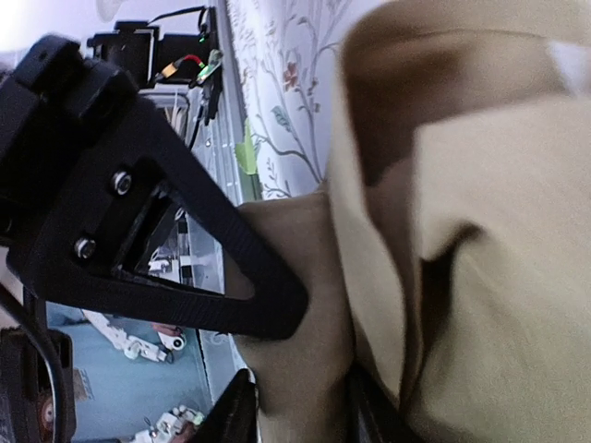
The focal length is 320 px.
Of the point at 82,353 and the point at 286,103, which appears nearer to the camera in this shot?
the point at 286,103

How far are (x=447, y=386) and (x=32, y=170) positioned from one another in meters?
0.118

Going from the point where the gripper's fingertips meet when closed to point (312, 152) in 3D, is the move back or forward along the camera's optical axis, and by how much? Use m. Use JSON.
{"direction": "forward", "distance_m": 0.031}

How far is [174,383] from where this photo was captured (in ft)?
2.731

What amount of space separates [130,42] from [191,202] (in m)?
0.320

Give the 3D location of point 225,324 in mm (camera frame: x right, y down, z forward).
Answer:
(-20, 30, 84)

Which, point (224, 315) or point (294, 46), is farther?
point (294, 46)

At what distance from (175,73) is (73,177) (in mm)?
325

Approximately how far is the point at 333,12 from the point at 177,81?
316 millimetres

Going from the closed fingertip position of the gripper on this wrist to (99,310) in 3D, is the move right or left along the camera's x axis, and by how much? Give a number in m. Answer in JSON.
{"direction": "left", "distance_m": 0.056}

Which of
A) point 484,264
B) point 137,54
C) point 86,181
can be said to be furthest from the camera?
point 137,54

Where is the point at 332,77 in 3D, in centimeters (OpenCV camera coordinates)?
(1.3, -5.2, 10.7)

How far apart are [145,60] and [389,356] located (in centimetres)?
38.0

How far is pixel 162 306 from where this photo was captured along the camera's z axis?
0.261ft

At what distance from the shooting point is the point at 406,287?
0.070 meters

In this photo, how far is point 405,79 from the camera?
0.067 meters

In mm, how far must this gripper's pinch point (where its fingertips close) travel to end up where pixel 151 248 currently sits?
70

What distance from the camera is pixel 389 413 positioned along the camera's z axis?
0.064 meters

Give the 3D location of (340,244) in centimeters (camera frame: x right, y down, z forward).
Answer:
(1.2, 0.7, 9.0)

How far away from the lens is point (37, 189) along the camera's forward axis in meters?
0.064

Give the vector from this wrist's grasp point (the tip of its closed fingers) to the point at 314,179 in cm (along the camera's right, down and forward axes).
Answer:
(0.5, -6.8, 3.1)

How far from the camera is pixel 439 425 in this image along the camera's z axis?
0.208 ft

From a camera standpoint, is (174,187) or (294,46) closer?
(174,187)

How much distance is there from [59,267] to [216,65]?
0.936 feet

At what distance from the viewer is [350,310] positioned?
9.0cm

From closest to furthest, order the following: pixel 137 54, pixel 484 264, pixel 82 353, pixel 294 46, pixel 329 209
pixel 484 264 → pixel 329 209 → pixel 294 46 → pixel 137 54 → pixel 82 353

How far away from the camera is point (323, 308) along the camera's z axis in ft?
0.294
